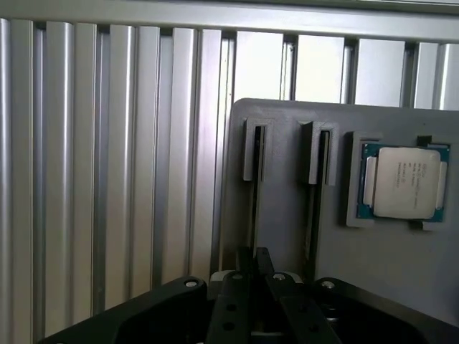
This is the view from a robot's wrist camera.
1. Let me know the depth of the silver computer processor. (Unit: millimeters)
165
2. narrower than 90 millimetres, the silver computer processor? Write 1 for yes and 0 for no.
1
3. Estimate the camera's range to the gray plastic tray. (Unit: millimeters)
175
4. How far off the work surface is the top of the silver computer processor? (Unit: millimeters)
22
